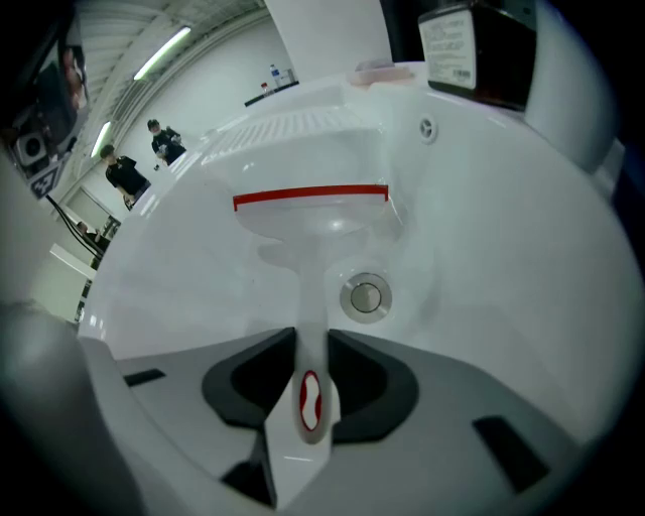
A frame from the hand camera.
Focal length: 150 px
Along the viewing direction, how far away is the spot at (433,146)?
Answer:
0.096 metres.
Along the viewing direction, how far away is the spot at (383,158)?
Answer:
0.187 metres.
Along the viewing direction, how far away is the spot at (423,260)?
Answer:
0.156 metres.
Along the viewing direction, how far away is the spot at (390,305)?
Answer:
0.162 metres.
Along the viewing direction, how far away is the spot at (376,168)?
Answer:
0.205 metres.
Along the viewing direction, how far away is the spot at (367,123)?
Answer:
0.174 metres.
